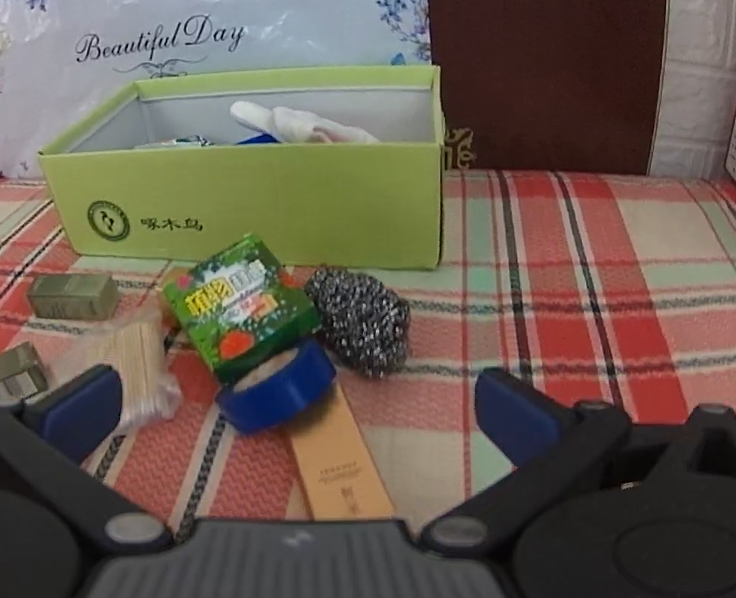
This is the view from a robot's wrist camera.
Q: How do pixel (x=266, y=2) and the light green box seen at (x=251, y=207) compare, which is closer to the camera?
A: the light green box seen at (x=251, y=207)
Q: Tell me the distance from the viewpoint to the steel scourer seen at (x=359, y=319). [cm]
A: 28.4 cm
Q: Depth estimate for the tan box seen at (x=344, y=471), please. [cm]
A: 22.4 cm
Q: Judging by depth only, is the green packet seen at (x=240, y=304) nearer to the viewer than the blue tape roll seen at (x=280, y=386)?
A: nope
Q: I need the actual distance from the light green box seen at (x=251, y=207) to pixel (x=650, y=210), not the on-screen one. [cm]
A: 30.6 cm
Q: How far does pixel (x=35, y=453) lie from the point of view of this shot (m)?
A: 0.068 m
